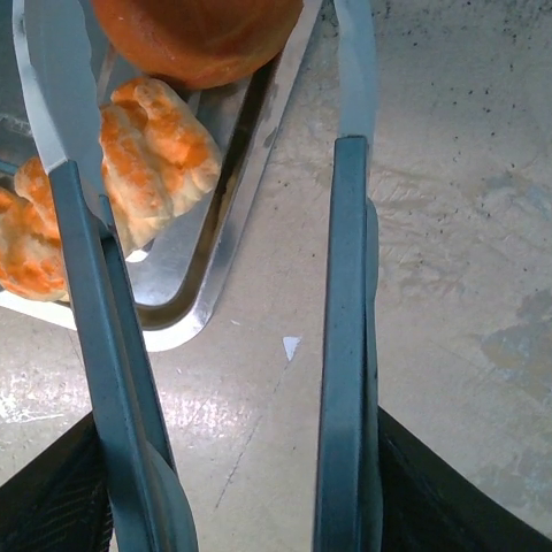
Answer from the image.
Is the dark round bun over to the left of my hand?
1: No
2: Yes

2

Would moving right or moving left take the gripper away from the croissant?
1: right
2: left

1

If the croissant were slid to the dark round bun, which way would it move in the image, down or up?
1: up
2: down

1

